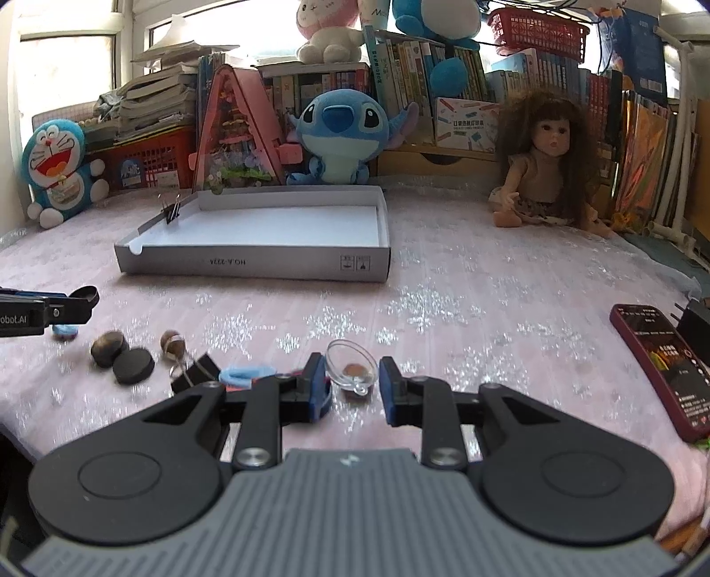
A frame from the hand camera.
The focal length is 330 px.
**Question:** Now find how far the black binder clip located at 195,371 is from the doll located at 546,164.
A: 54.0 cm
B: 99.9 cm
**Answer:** A

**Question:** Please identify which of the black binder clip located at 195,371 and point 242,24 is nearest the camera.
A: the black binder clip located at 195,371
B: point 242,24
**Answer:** A

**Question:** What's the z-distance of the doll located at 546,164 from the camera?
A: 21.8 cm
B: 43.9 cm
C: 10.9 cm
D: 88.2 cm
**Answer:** B

